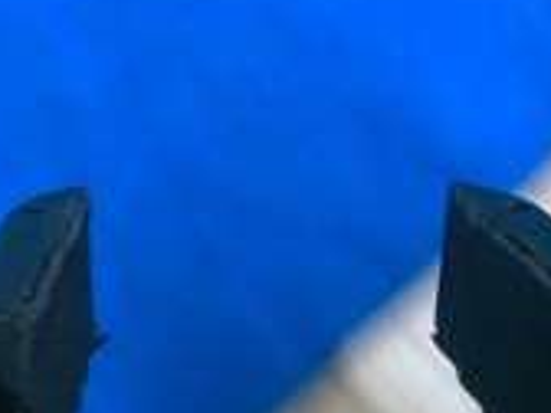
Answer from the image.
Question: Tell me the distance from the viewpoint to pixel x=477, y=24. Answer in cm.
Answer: 16.4

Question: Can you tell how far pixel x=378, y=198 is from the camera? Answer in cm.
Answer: 14.6

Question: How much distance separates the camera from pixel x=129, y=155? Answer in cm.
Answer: 14.3

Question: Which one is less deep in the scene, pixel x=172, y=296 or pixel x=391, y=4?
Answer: pixel x=172, y=296

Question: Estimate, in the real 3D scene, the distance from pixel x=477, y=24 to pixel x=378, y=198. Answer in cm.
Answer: 5.0

